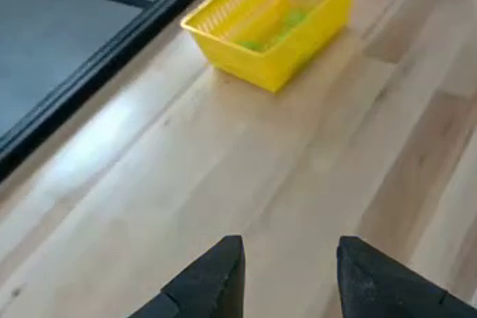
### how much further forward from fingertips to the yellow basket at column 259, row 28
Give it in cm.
42.3 centimetres

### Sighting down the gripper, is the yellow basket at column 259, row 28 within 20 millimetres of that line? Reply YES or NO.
NO

